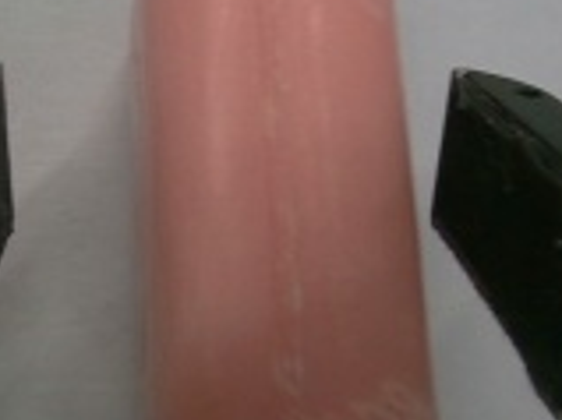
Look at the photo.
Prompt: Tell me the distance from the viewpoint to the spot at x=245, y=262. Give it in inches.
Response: 3.1

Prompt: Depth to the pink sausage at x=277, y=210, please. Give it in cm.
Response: 7.9

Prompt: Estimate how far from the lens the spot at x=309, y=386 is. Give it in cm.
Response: 7.7

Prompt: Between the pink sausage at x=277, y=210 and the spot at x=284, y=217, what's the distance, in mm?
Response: 1

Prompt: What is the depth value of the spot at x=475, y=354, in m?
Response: 0.138

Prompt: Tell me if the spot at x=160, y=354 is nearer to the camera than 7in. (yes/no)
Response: Yes.

